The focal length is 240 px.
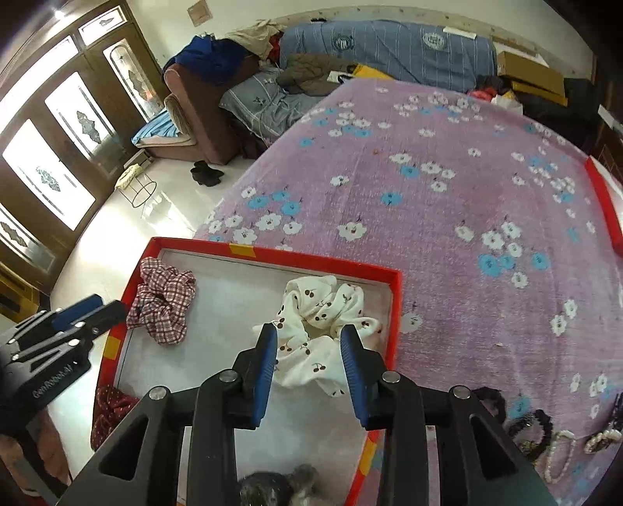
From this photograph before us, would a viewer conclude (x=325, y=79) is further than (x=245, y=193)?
Yes

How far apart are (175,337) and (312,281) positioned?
0.433 ft

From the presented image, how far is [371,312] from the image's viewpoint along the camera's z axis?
18.5 cm

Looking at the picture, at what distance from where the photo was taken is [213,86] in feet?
3.73

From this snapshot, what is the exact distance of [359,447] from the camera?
13.7cm

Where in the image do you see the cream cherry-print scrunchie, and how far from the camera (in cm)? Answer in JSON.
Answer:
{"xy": [321, 319], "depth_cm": 16.1}

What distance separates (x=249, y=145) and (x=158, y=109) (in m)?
2.27

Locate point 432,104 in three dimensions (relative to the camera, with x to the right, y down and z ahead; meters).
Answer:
(0.236, -0.309, 0.328)

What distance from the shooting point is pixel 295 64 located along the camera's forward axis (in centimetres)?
115.8

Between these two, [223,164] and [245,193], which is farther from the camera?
[223,164]

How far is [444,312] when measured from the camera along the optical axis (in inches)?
6.90

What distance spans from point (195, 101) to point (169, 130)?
65.5cm

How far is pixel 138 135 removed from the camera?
190.0cm

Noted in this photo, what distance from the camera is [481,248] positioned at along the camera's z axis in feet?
0.63

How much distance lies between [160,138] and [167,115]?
55.2 cm

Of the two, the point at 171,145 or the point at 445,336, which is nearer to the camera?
the point at 445,336

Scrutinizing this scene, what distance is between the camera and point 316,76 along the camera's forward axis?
1.14 meters

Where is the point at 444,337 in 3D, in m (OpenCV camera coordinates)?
(0.111, 0.056, 0.166)

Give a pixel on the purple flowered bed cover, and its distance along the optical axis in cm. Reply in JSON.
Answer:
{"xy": [448, 218], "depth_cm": 21.5}
